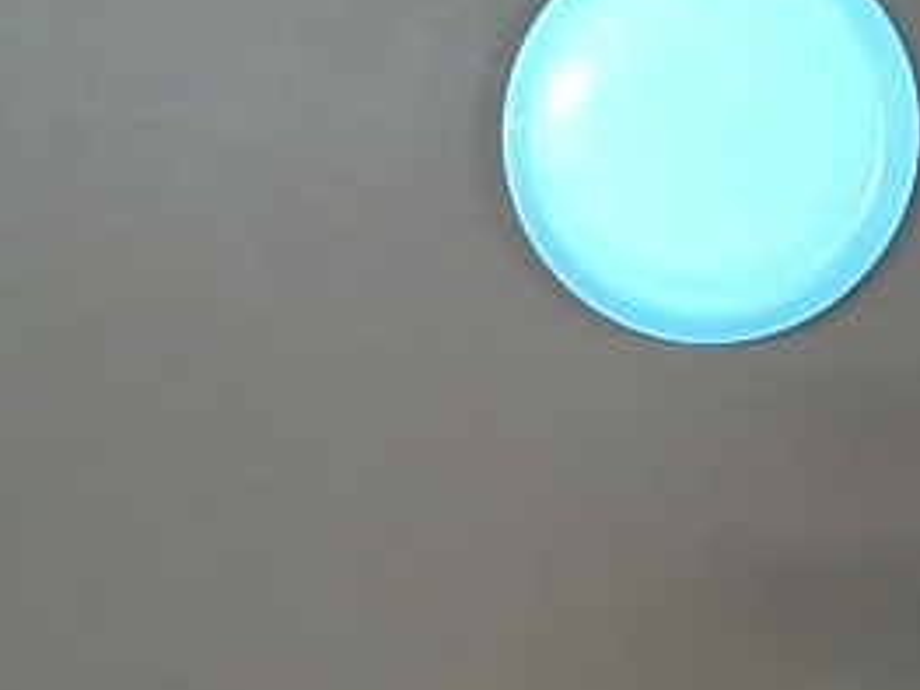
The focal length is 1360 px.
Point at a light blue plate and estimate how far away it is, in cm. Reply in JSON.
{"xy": [715, 99], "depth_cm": 61.4}
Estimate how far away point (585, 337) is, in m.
0.64
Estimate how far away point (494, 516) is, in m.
0.65
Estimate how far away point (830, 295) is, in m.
0.62
